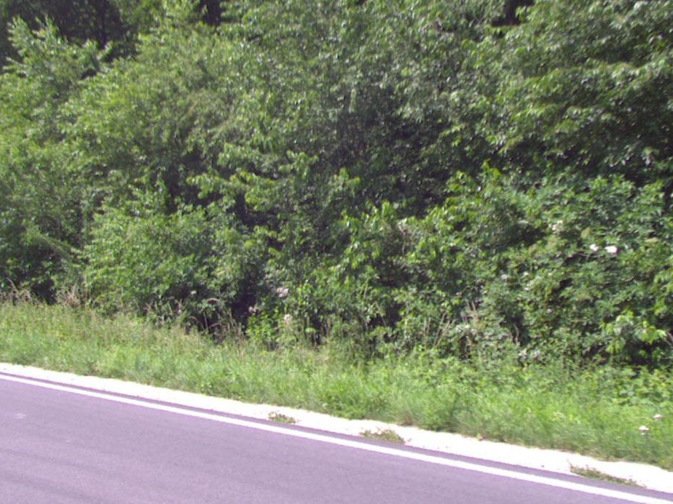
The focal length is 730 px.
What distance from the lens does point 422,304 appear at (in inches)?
443

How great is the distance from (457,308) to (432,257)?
890mm

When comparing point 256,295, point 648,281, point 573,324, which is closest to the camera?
point 648,281

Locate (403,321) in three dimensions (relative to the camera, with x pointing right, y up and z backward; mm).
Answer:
(1122, -1141, -12414)

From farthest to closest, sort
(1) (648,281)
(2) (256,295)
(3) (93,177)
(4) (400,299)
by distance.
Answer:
1. (3) (93,177)
2. (2) (256,295)
3. (4) (400,299)
4. (1) (648,281)

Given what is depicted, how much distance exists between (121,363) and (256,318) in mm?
4463

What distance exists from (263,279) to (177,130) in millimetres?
4174

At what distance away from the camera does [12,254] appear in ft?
61.1

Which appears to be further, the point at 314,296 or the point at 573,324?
the point at 314,296

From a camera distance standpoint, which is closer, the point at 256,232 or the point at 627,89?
the point at 627,89

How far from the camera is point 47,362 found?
34.6ft

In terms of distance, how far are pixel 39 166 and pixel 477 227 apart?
1240 centimetres

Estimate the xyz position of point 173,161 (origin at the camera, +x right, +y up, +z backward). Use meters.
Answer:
(-3.67, 1.97, -16.09)

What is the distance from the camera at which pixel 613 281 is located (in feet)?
32.2

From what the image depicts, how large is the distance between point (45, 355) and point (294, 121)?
227 inches

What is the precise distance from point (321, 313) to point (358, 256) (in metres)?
1.38

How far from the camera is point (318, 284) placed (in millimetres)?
12692

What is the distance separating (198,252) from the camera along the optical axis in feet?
47.3

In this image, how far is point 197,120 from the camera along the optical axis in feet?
52.0

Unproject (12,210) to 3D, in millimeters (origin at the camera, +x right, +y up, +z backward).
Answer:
(-8684, 1087, -18822)

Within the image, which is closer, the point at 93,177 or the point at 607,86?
the point at 607,86

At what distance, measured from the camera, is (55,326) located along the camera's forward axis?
1261cm

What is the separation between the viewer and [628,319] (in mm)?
8775
